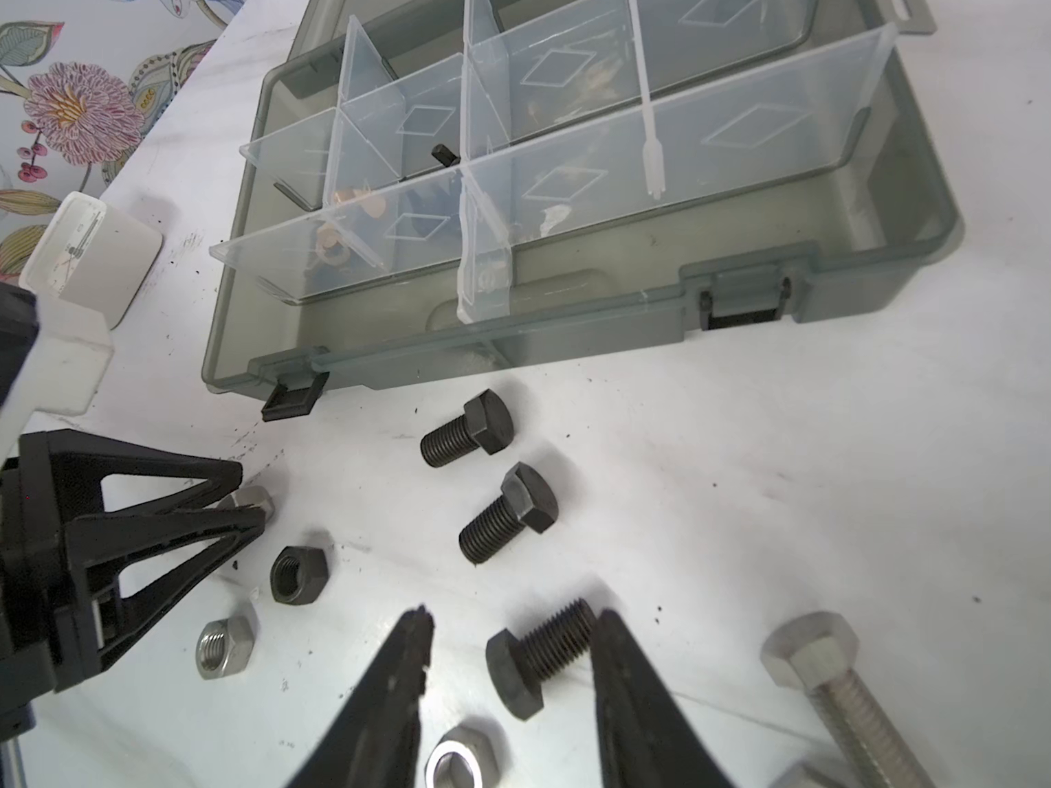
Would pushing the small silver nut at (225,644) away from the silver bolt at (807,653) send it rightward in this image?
no
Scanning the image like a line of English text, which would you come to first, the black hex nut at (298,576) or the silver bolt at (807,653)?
the black hex nut
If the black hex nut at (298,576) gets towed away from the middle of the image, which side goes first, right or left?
left
